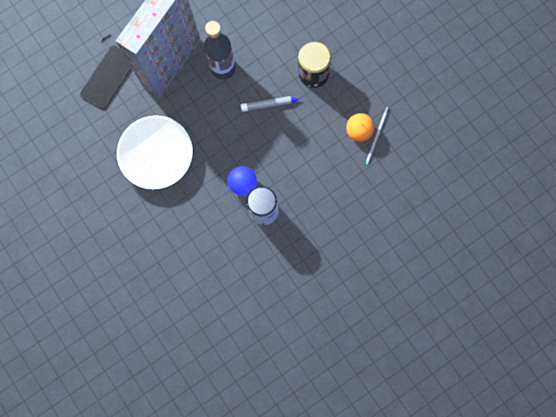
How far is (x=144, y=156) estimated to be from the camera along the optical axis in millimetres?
1811

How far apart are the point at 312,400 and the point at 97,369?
1.593 ft

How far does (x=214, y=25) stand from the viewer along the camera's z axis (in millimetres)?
1625

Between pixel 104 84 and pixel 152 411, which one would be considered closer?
pixel 152 411

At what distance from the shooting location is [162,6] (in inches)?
62.67

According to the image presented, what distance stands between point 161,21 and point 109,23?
1.119ft

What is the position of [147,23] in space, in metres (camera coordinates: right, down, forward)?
(-0.270, -0.382, 1.586)

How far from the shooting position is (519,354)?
1.71 meters

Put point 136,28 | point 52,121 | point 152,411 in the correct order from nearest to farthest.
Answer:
point 136,28
point 152,411
point 52,121

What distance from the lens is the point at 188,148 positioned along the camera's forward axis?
178.6 cm

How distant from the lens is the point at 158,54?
1681 mm

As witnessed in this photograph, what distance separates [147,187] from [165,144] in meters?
0.12

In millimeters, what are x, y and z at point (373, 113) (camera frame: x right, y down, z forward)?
(227, -225, 1819)

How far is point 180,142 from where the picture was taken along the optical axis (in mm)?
1804

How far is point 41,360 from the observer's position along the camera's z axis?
173.4cm

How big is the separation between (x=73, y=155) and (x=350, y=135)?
655 millimetres
